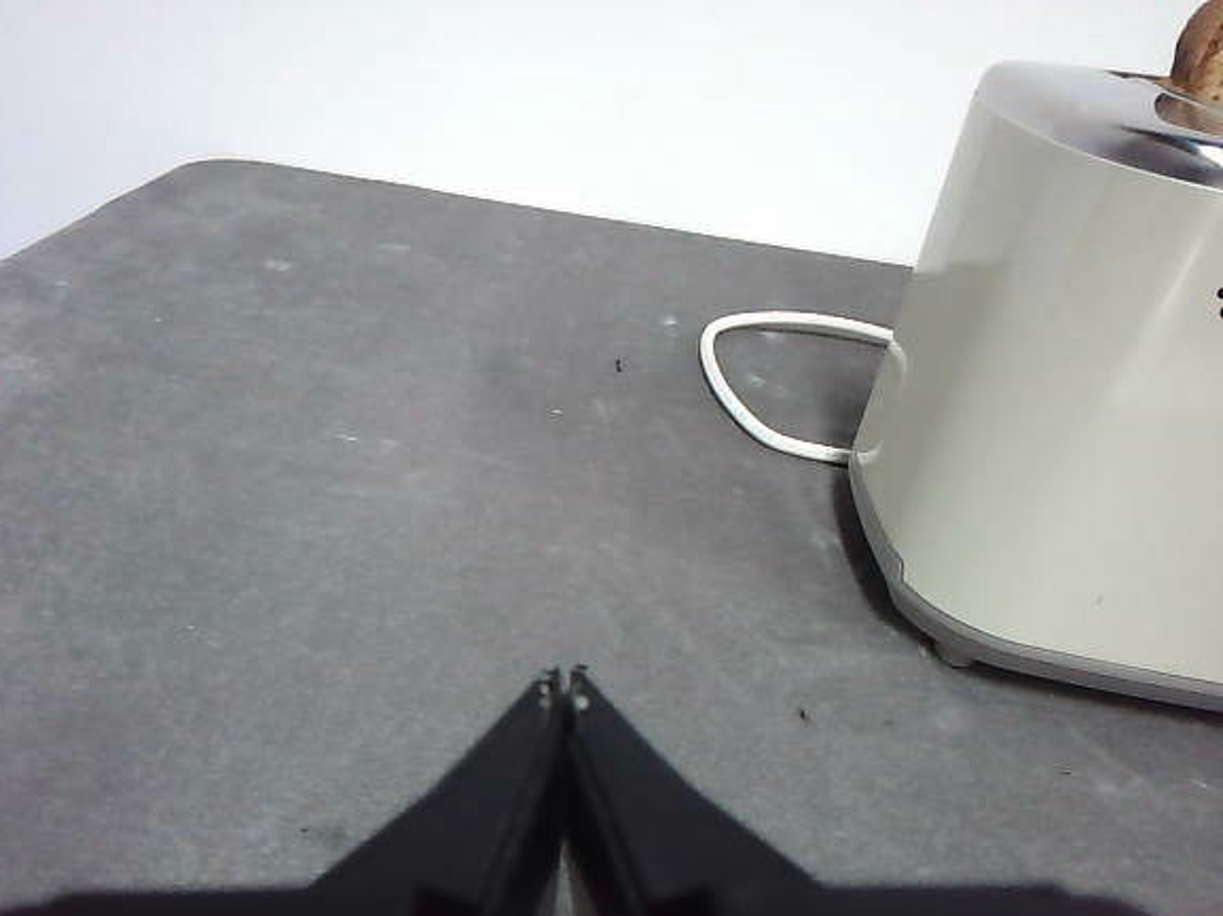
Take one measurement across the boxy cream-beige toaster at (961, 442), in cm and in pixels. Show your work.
True span ~ 18.2 cm
Edge pixels: (961, 136), (961, 663)
Apparent span = 663 - 136 = 527 px
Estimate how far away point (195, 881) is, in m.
0.231
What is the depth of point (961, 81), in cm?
68.9
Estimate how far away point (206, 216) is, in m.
0.625
